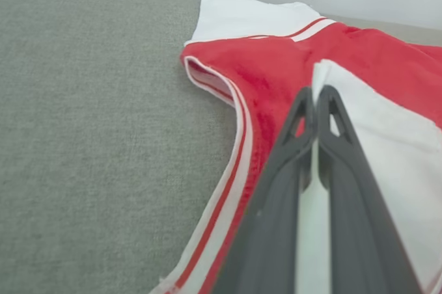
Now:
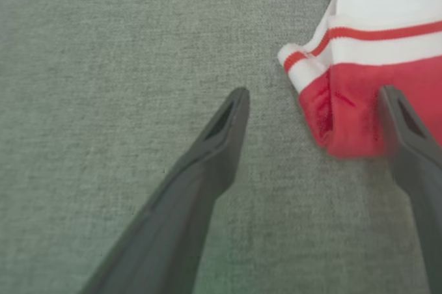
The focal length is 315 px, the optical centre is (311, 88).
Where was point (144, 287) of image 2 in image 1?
on the gripper
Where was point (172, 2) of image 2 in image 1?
[29, 220]
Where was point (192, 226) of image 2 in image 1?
on the gripper
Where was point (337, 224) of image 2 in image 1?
out of view
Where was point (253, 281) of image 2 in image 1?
out of view
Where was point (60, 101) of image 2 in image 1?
out of view
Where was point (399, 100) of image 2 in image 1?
out of view
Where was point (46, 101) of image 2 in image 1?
out of view
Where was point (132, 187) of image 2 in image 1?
out of view
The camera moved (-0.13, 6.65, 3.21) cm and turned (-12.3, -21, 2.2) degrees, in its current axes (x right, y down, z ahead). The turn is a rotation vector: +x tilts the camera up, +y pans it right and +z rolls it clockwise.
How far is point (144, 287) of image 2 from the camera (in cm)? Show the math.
In image 1: it moves with the camera, so can't triangulate
Depth ~ 5.5 cm
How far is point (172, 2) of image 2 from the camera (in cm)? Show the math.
In image 1: (29, 220)
Lens distortion: too large to triangulate
Depth ~ 14.1 cm
